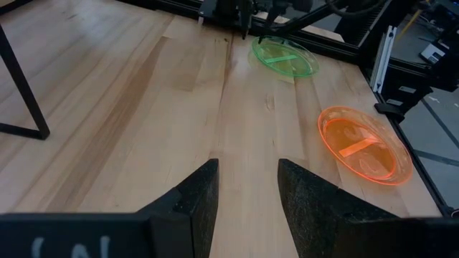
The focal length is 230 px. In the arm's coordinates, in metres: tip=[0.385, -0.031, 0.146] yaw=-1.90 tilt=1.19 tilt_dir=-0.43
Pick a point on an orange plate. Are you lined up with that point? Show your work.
Orange plate: pixel (362, 140)
Going straight down, the gripper lands: below the picture
Offset right in the picture ≈ 0.250 m
Offset up in the picture ≈ 0.209 m
Picture right, in the arm's axes = (cos(yaw), sin(yaw)) = (cos(-1.90), sin(-1.90)) = (-0.323, -0.946)
Picture up, in the arm's axes = (-sin(yaw), cos(yaw)) = (0.946, -0.323)
Move = offset right × picture right + offset up × picture up = 0.250 × (-0.323, -0.946) + 0.209 × (0.946, -0.323) = (0.117, -0.304) m
New position = tip + move = (0.385, -0.031) + (0.117, -0.304) = (0.502, -0.335) m
Distance to move = √(0.117² + (-0.304)²) = 0.326 m
Lined up (within 0.02 m)? 0.326 ≥ 0.02, so no
